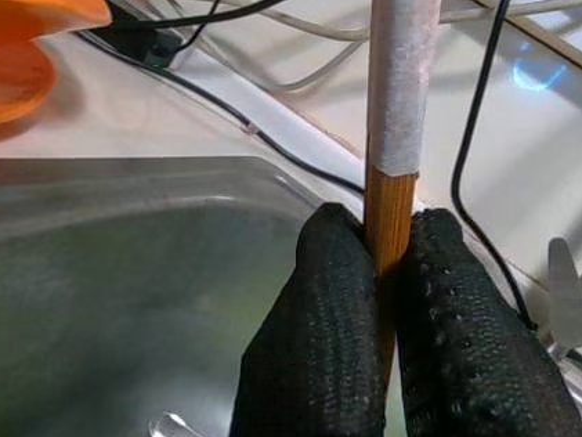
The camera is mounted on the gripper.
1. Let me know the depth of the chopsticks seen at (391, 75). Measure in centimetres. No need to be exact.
8 cm, roughly.
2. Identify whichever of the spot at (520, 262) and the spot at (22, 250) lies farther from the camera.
The spot at (520, 262).
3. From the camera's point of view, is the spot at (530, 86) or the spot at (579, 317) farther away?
The spot at (530, 86), I'd say.
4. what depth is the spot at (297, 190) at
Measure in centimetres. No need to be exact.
The depth is 42 cm.
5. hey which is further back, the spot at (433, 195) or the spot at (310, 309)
It's the spot at (433, 195).
